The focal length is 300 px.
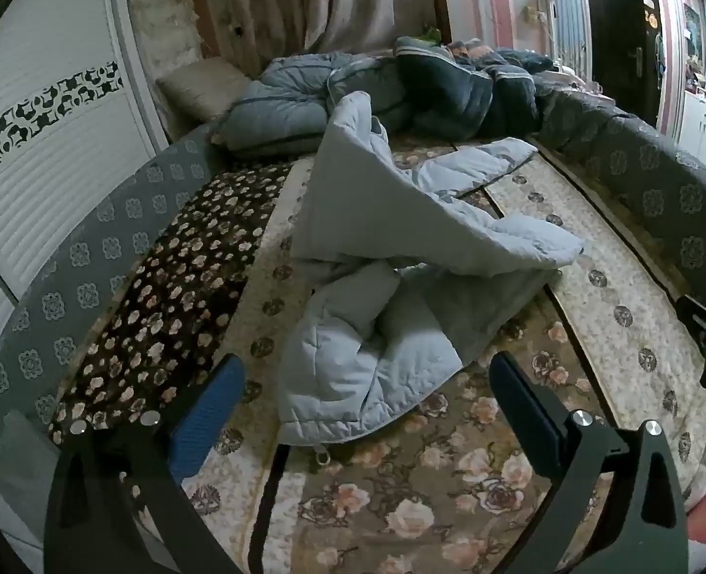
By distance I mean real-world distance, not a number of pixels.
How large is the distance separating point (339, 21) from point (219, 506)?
1.72 metres

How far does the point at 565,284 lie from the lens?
1.418 ft

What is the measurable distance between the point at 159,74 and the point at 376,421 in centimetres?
189.7

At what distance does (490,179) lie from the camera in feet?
2.18

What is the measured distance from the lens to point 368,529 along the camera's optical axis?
0.729 ft

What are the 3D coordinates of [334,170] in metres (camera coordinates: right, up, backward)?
(-0.023, 0.136, -0.332)

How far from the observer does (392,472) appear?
0.911 ft

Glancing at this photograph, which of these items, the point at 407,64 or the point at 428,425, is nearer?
the point at 428,425

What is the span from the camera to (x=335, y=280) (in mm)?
390

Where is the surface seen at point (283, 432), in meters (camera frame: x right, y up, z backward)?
(-0.074, -0.154, -0.284)

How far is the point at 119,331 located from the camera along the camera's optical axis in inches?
24.60

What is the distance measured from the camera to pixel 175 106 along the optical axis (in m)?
1.25

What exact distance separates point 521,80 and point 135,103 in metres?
1.73

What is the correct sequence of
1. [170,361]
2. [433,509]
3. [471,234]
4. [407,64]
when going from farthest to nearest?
[407,64] → [170,361] → [471,234] → [433,509]

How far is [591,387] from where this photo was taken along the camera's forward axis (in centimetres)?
29.2

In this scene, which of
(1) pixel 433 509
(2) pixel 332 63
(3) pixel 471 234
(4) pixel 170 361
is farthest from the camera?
(2) pixel 332 63

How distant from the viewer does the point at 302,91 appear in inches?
40.22

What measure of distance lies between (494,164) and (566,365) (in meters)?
0.56

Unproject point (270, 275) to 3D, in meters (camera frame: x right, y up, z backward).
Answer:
(-0.187, 0.024, -0.660)

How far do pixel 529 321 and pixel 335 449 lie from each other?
0.33m

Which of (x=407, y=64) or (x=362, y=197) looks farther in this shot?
(x=407, y=64)

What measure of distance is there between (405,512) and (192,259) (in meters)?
0.81

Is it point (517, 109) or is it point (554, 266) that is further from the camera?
point (517, 109)
